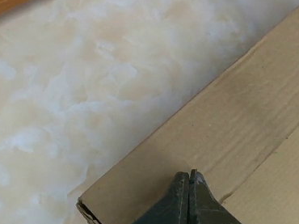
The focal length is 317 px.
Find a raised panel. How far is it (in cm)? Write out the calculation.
Pixel: (248, 115)
Edge pixels: (196, 95), (257, 165)
Size in pixels = √((257 - 196)² + (165 - 95)²) = 93 px
True size ≈ 4.7 cm
Distance = focal length · true size / size in pixels = 317 · 4.7 / 93 = 16.0 cm
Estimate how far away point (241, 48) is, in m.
0.277
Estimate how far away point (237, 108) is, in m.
0.164
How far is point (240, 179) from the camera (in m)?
0.151
